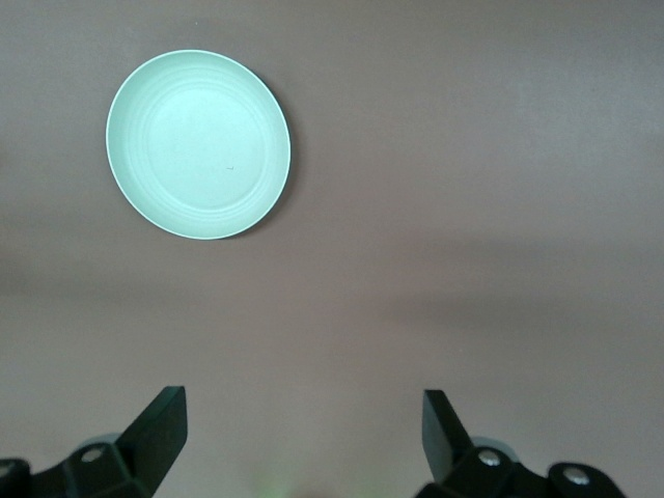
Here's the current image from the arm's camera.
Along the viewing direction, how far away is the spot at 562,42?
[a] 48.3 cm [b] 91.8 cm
a
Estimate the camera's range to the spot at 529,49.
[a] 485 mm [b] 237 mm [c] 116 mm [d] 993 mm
a
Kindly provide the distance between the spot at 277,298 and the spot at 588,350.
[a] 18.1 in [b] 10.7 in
a
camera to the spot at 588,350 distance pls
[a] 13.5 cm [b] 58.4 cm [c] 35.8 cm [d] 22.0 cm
b
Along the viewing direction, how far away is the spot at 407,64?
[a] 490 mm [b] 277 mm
a
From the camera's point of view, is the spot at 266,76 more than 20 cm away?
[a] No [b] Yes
b
